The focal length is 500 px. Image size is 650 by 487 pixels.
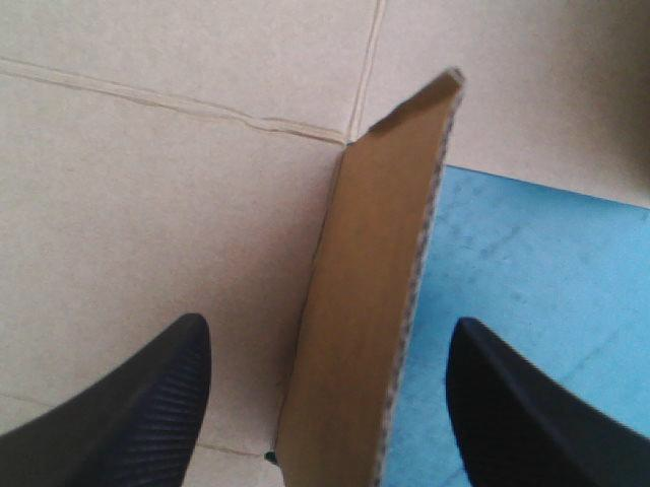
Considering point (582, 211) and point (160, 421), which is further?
point (582, 211)

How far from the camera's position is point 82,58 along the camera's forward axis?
0.16 metres

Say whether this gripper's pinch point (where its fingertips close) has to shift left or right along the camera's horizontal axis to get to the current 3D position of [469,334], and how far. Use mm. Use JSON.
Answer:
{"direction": "right", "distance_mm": 30}

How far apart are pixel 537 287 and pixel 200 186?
11.2 cm

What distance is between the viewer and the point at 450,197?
16.1 centimetres

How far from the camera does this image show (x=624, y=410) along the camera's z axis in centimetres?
16.2

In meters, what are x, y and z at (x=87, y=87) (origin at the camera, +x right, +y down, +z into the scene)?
(-0.074, -0.042, 0.159)

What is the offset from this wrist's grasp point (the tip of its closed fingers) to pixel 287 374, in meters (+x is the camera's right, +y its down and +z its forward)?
(-0.013, 0.018, 0.040)

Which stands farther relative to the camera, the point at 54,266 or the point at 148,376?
the point at 54,266

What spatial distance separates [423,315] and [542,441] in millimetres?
88

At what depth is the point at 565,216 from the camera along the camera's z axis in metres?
0.16

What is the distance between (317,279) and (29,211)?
3.68 inches

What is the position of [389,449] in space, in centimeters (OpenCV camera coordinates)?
(2.1, 7.5, 16.4)

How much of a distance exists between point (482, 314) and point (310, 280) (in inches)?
2.22

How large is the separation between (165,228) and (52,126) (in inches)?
1.87

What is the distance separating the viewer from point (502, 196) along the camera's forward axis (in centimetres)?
16.0

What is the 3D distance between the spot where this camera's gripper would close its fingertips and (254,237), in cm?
5.2

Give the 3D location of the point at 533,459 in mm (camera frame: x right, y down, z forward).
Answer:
(32, 36, 77)

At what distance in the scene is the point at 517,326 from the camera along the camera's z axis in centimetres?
16.2

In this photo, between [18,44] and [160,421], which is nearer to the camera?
[160,421]

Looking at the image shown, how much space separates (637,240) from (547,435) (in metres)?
0.11

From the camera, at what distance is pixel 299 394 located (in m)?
0.14

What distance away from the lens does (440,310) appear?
0.16 m

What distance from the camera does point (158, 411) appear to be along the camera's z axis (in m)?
0.09

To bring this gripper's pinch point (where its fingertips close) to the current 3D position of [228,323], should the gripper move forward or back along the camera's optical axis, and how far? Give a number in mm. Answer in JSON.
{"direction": "forward", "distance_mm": 39}
